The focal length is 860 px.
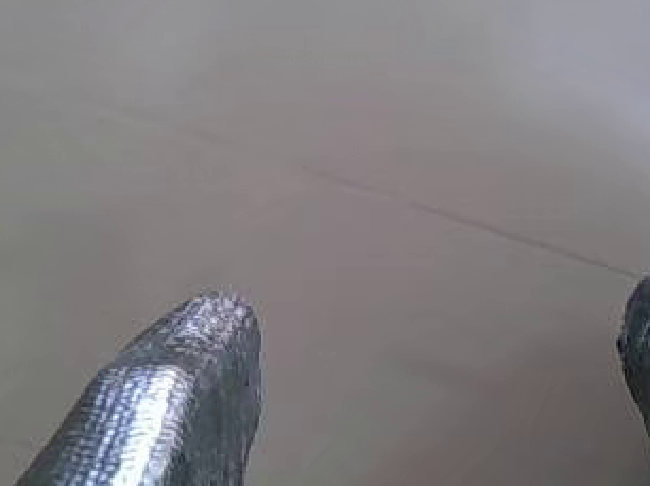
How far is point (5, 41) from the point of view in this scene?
426 millimetres

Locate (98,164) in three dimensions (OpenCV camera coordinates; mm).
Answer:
(-119, -41, 460)

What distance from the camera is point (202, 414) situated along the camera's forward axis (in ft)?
0.25

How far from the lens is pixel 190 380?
0.07 m

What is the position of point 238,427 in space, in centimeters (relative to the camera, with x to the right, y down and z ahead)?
(-0.9, 2.0, 9.5)

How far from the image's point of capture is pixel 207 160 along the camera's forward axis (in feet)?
1.52

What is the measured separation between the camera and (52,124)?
0.45 meters

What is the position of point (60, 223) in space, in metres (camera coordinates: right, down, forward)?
(-0.144, -0.010, 0.476)

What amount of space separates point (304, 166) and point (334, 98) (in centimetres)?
4.2

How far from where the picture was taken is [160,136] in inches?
17.87

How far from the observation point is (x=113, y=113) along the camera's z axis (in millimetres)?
447

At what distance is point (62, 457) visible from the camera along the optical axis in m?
0.07

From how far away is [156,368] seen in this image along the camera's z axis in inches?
3.03
